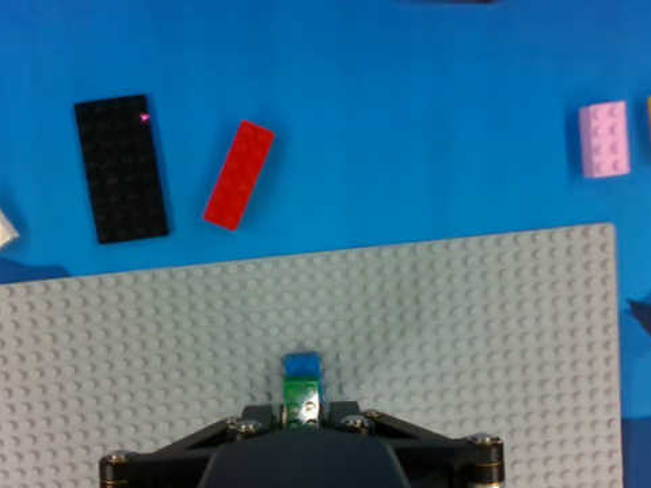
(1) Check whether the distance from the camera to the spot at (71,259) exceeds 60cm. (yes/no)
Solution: No
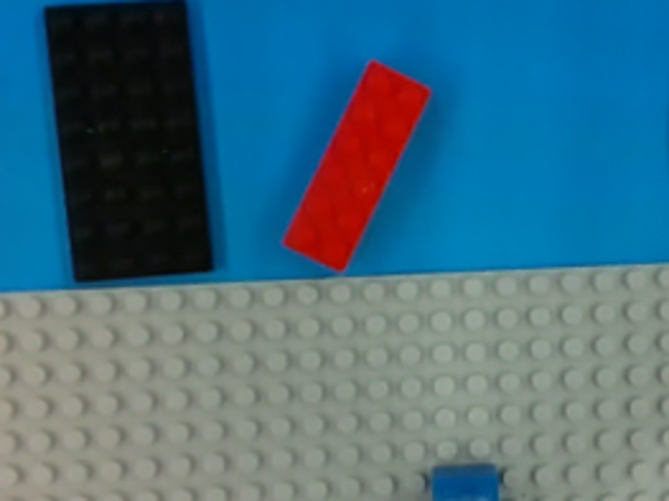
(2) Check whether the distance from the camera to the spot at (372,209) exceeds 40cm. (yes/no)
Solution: No
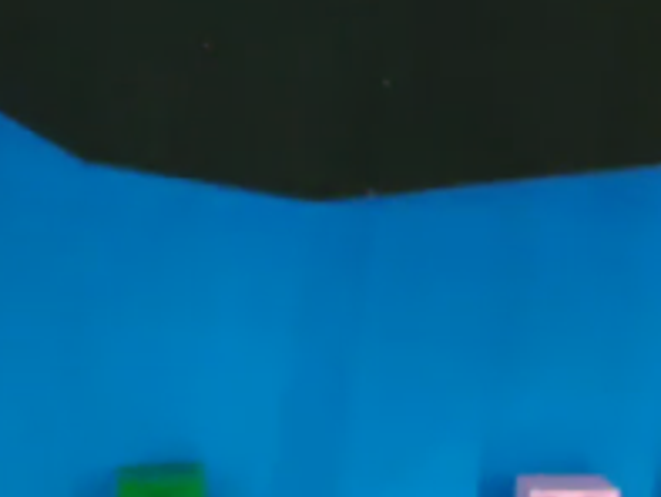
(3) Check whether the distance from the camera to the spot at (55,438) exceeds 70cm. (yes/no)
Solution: No
